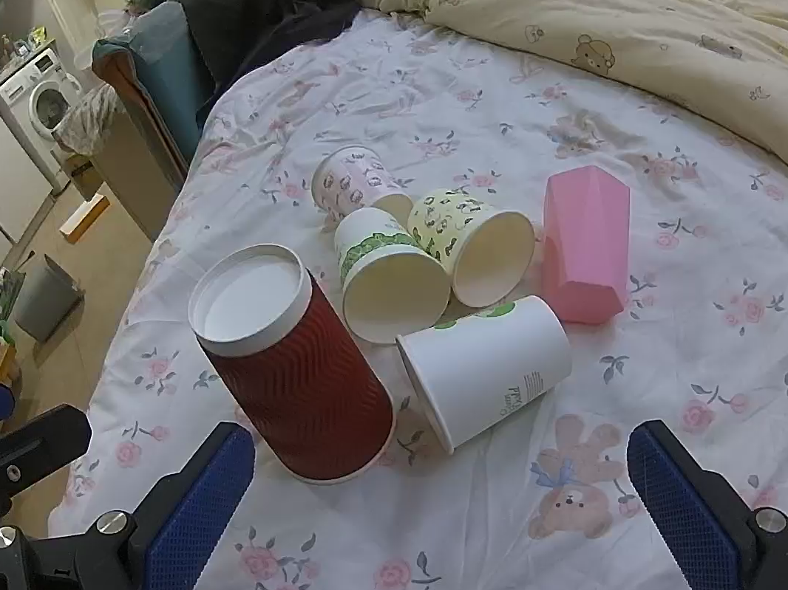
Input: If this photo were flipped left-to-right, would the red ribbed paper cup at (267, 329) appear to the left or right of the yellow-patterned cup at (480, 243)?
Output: right
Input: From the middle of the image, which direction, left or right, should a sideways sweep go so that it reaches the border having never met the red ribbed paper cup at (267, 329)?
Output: right
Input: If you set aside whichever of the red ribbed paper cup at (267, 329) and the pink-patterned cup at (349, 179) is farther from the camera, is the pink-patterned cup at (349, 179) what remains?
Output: no
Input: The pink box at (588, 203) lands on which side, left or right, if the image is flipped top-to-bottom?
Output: right
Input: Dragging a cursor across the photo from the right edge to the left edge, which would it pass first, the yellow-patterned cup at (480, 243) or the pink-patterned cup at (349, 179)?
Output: the yellow-patterned cup
